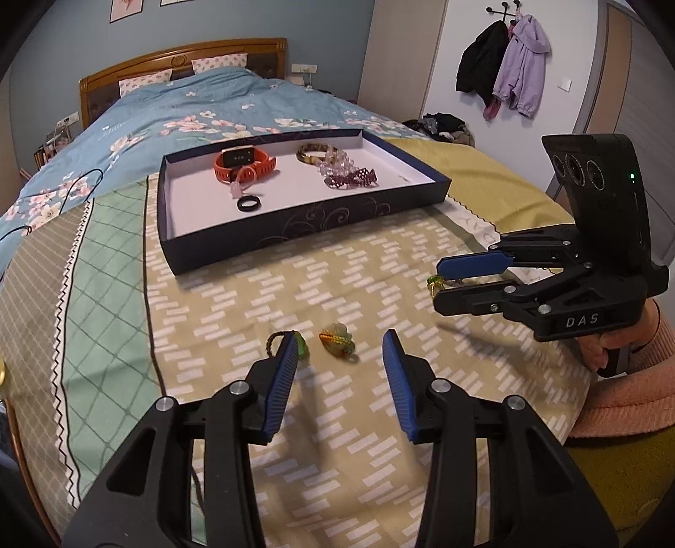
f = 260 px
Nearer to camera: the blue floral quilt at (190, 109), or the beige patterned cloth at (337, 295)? beige patterned cloth
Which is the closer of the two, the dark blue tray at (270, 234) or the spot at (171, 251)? spot at (171, 251)
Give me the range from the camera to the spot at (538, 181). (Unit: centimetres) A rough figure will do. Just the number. 118
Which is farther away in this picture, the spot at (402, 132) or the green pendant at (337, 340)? spot at (402, 132)
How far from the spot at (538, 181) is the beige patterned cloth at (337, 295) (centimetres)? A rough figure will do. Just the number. 169
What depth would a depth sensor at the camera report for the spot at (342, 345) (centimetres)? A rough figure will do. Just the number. 13
